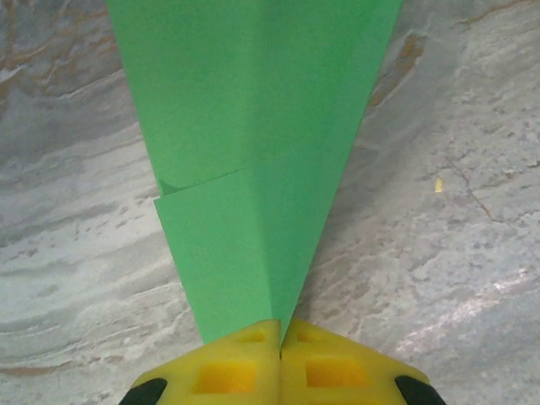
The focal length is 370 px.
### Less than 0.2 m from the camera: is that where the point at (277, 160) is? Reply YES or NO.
YES

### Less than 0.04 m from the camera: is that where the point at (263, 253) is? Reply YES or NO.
NO

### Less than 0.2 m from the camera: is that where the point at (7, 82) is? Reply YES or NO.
YES

